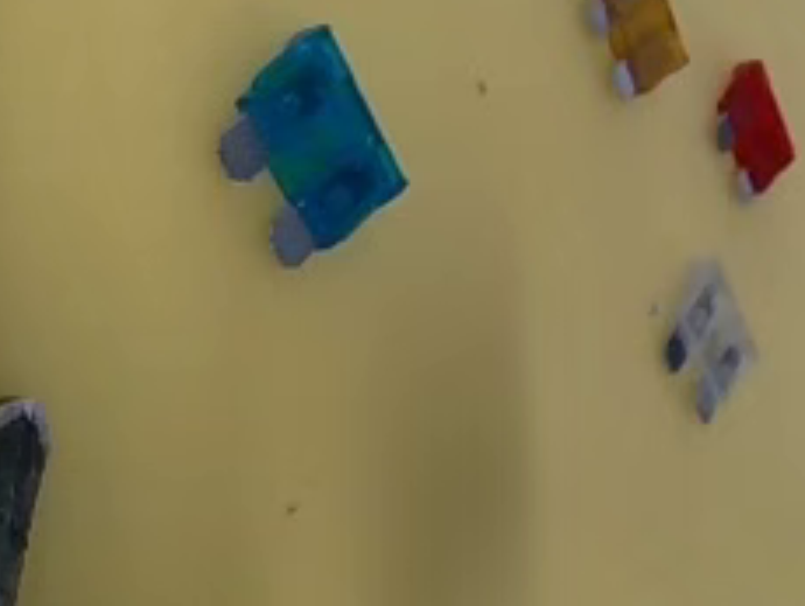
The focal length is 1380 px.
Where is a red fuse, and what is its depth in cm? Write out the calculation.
Location: (750, 127)
Edges: (732, 78), (771, 184)
Span in pixels = sqrt((771 - 732)**2 + (184 - 78)**2) = 113 px
Physical span ~ 1.8 cm
Distance = focal length * physical span / span in pixels = 1380 * 1.8 / 113 = 22.0 cm
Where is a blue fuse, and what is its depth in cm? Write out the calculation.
Location: (306, 127)
Edges: (262, 70), (351, 233)
Span in pixels = sqrt((351 - 262)**2 + (233 - 70)**2) = 186 px
Physical span ~ 1.8 cm
Distance = focal length * physical span / span in pixels = 1380 * 1.8 / 186 = 13.4 cm
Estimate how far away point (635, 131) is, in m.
0.19
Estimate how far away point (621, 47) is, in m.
0.19
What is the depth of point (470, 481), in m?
0.15
